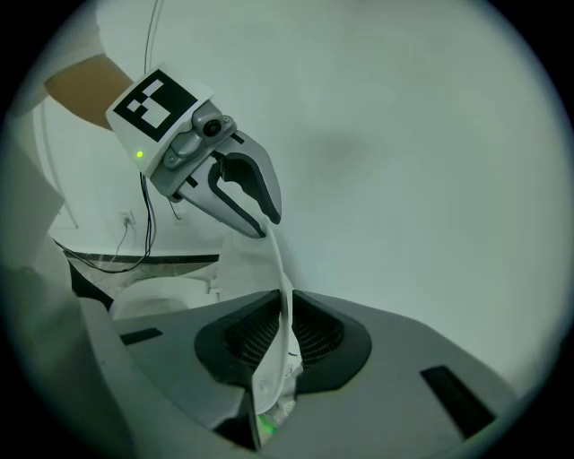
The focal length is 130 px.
Query: depth from camera for pixel (254, 225)
Use a full sentence.
Result: The image puts pixel (254, 225) at a depth of 14.2 cm.
Query: Tell me: pixel (322, 185) or pixel (360, 229), which is nearer the camera? Use a full sentence.
Result: Comparing pixel (322, 185) with pixel (360, 229), the nearer to the camera is pixel (360, 229).
Query: Judging by depth only, is pixel (209, 270) nearer to the viewer than pixel (199, 169)? Return a boolean.
Result: False
Query: Depth of pixel (287, 176) from the viewer? Use a full sentence.
Result: In camera coordinates, pixel (287, 176) has a depth of 66.8 cm.
Query: For this image, determine the depth of pixel (174, 213). Use a full sentence.
Result: The distance from the camera to pixel (174, 213) is 59.8 cm.
Query: Measure pixel (322, 185) to pixel (174, 213), straight line. Use a full sentence.
Result: The direct distance between pixel (322, 185) and pixel (174, 213) works out to 74.7 cm.
